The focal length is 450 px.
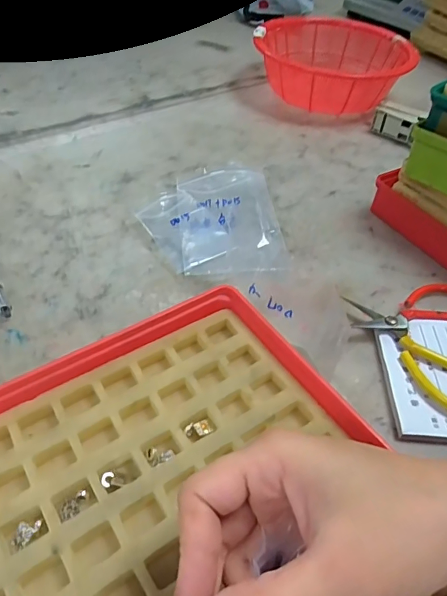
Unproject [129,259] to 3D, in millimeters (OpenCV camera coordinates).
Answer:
(-79, -32, 377)

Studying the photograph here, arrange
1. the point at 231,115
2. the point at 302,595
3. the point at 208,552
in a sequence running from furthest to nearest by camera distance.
the point at 231,115
the point at 208,552
the point at 302,595

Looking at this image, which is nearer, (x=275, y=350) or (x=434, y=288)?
(x=275, y=350)

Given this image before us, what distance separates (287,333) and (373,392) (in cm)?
7.2

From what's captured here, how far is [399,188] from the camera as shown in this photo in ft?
1.366

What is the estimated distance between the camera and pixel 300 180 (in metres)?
0.480

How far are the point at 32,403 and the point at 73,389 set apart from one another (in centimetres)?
2.3

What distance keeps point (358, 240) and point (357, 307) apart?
95 mm

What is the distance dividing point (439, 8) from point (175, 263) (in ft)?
2.421

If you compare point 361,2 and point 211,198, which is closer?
point 211,198

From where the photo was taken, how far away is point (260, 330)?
0.986 ft

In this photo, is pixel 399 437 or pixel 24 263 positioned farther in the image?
pixel 24 263

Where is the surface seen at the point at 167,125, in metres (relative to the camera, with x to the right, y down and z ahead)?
(-0.067, -0.208, 0.542)

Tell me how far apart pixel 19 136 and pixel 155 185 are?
6.91 inches

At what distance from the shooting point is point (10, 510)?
0.218 metres

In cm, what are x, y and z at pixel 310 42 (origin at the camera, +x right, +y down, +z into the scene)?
(13.1, -38.3, 67.7)

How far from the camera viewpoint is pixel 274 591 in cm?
14.5

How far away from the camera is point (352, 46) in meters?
0.670

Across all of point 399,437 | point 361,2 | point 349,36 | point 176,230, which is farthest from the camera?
point 361,2

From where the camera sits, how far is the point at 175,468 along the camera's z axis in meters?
0.238

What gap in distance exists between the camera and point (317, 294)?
0.363 metres

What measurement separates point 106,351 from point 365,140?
1.398 ft

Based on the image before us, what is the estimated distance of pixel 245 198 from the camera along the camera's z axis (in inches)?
16.98
